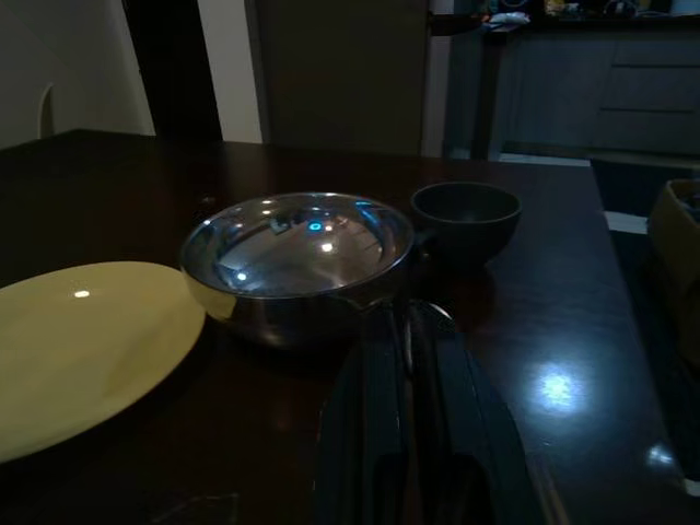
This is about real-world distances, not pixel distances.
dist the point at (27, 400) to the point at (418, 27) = 96.6 cm
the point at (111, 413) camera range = 24.0 cm
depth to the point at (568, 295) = 35.3 cm
